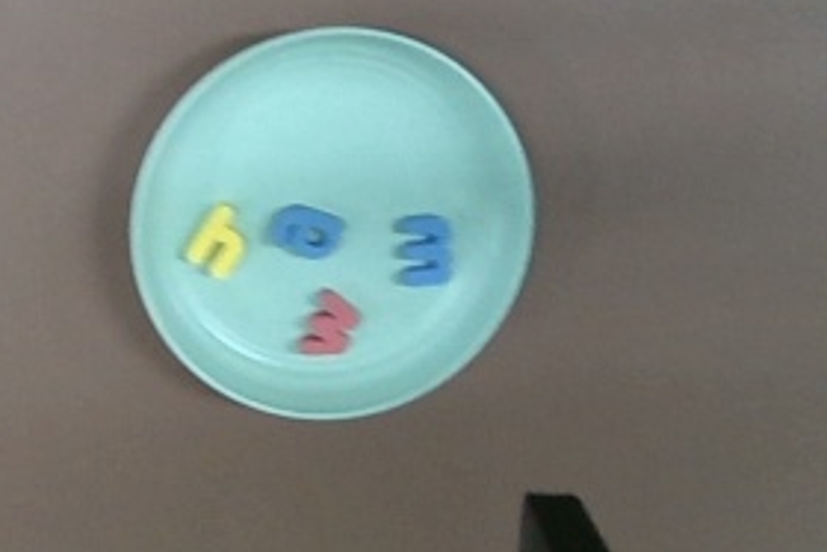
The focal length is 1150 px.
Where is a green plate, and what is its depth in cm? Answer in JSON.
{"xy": [361, 128], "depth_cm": 57.4}
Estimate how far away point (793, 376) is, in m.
0.642
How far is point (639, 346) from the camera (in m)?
0.624
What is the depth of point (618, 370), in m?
0.625
